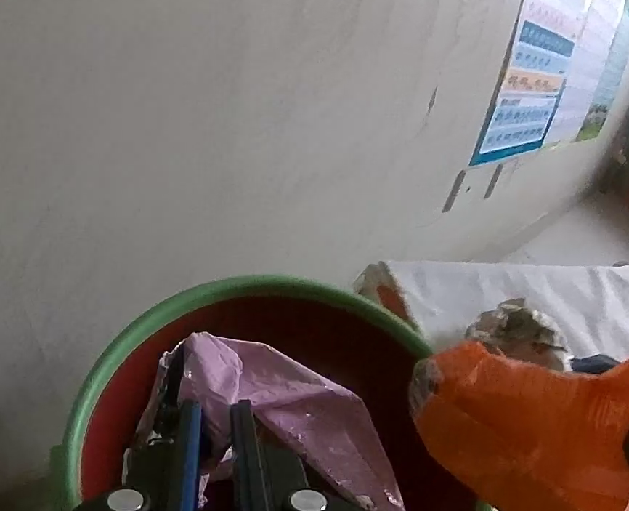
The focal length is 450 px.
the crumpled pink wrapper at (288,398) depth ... 143 mm
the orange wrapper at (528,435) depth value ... 125 mm
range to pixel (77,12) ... 224 mm
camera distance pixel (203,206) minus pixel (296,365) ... 250 mm
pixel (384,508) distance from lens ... 143 mm
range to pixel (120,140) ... 302 mm
